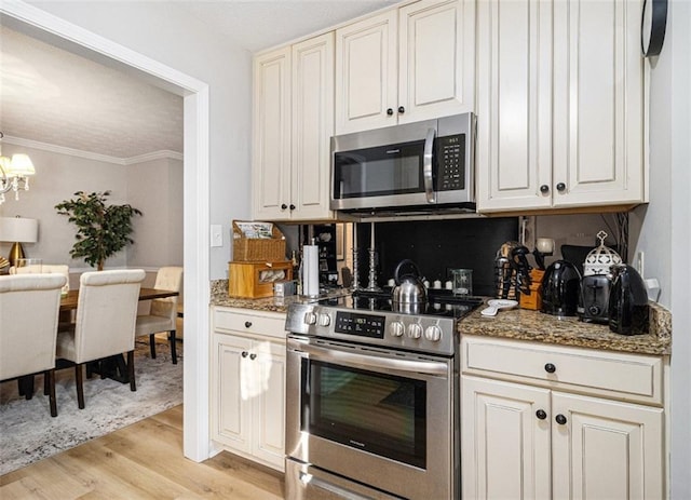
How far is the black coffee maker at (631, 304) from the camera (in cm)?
130.7
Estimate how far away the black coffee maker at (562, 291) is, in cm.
161.4
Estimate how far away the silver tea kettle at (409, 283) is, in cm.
183.7
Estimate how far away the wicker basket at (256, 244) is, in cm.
231.0
